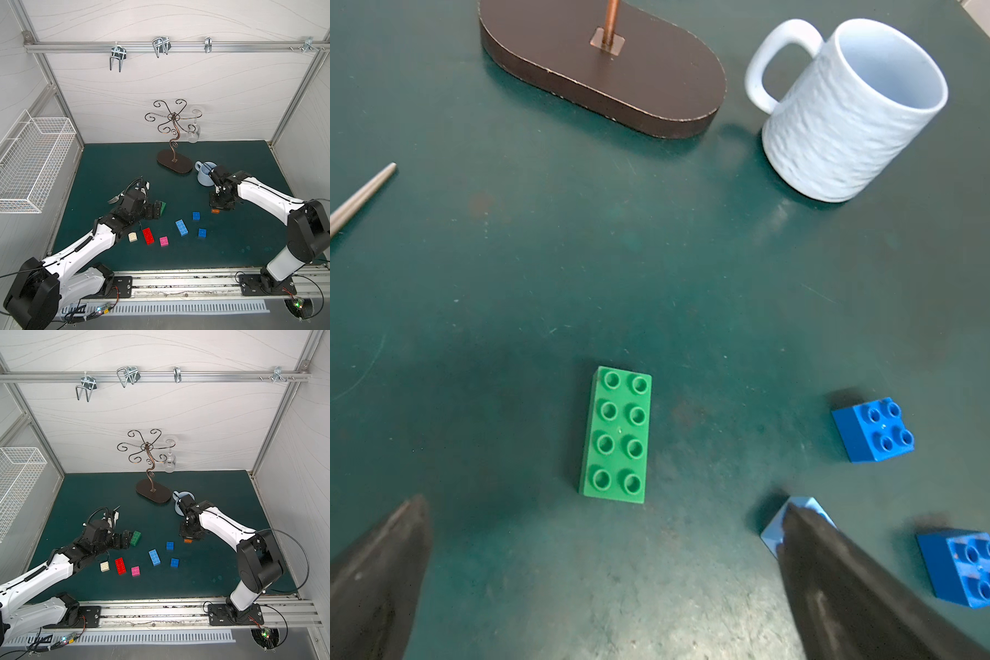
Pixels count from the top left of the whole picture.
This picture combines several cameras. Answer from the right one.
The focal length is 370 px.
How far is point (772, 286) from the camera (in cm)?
27.3
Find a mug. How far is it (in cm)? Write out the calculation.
Position in the image: (849, 114)
Endpoints: (770, 32), (896, 156)
Span in pixels = √((896 − 770)² + (156 − 32)²) = 177 px
True span ≈ 13.1 cm
Distance = focal length × true span ÷ span in pixels = 370 × 13.1 ÷ 177 = 27.4 cm
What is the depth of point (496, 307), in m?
0.228
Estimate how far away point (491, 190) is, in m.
0.258
